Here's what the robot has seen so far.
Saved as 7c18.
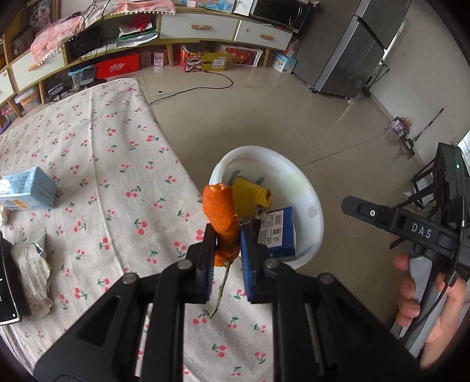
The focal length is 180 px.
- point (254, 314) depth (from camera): 149 mm.
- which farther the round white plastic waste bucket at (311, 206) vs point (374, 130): Point (374, 130).
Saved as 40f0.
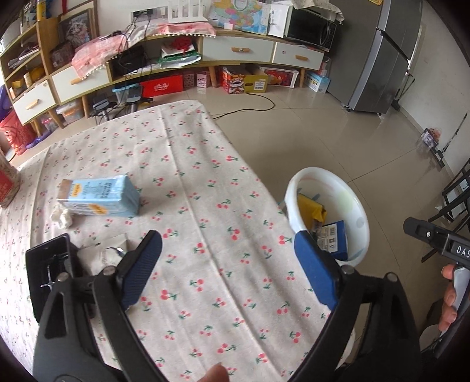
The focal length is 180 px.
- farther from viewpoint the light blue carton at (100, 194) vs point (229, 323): The light blue carton at (100, 194).
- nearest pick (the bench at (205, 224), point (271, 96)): The bench at (205, 224).
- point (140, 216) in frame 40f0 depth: 212 mm.
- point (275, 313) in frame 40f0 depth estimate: 155 mm.
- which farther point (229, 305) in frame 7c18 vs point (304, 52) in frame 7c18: Point (304, 52) in frame 7c18.
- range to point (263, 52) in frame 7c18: 1109 mm.
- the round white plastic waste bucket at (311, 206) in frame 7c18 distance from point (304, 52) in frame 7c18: 1467 mm.
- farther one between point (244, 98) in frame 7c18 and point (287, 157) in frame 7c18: Point (244, 98) in frame 7c18.
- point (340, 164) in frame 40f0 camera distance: 771 mm.
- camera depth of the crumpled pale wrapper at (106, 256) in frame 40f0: 162 mm.
